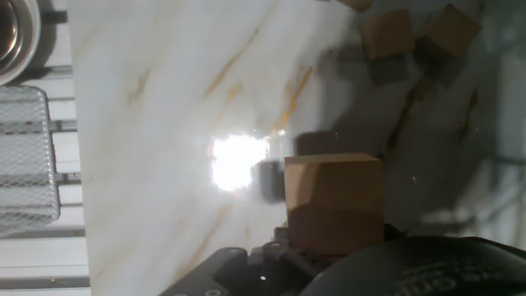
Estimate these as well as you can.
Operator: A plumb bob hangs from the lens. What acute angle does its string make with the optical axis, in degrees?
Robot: 5 deg
